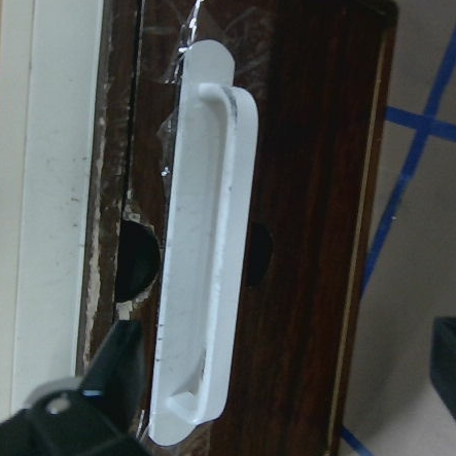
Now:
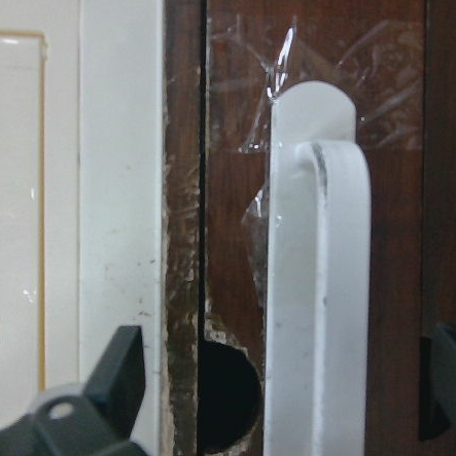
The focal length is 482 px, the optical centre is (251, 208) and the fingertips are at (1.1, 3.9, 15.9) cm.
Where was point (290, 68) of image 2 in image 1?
[197, 26]
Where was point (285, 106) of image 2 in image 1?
[195, 54]
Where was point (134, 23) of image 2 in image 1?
out of view
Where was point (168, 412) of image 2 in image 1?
[96, 273]
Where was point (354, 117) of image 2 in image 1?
[233, 71]
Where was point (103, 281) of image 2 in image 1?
[44, 172]
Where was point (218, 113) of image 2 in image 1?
[147, 50]
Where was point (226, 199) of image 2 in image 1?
[148, 116]
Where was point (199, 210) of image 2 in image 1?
[128, 122]
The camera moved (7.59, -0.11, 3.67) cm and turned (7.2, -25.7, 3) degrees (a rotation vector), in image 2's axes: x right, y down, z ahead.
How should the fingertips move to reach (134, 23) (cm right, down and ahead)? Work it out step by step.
Same point in image 1: out of view, so can't triangulate
Depth by eye ≈ 16.7 cm
Right of the camera = (x - centre x) × depth / focal length = (134 - 251) × 16.7 / 482 = -4.1 cm
Down from the camera = (y - centre y) × depth / focal length = (23 - 208) × 16.7 / 482 = -6.4 cm
Offset = (right, down, depth) - fingertips = (-4.1, -6.4, 16.7) - (1.1, 3.9, 15.9) = (-5.2, -10.3, 0.8) cm
Between the fingers? no
